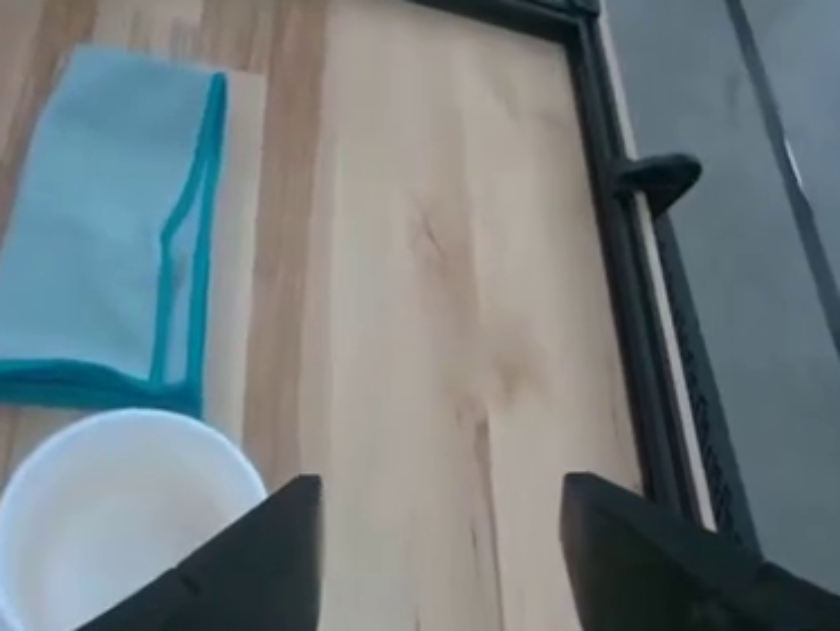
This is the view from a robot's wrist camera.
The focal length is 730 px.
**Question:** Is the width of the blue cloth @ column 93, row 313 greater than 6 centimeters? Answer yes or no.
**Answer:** yes

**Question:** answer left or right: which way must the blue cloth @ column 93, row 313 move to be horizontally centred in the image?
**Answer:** right

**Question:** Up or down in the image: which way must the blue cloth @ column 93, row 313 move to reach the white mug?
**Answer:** down

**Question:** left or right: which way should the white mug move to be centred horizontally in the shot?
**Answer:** right

